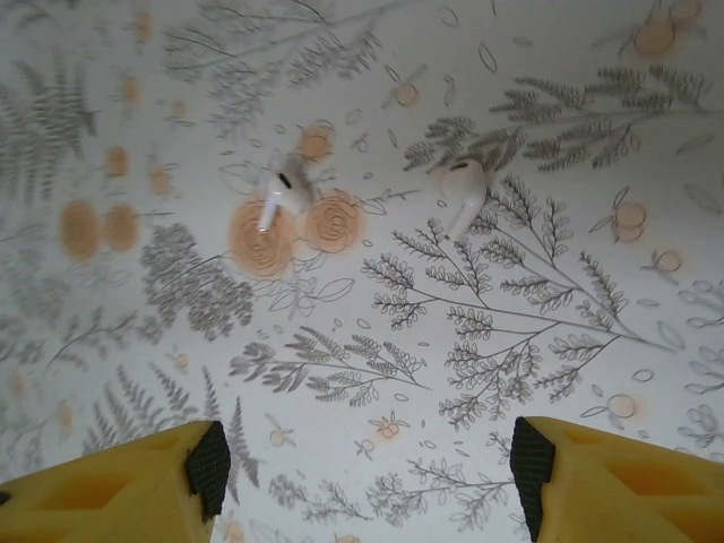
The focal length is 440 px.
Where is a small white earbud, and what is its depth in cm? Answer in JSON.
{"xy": [466, 175], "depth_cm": 16.5}
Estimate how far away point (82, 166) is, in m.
0.279
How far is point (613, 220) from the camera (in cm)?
15.8
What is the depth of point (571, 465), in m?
0.069
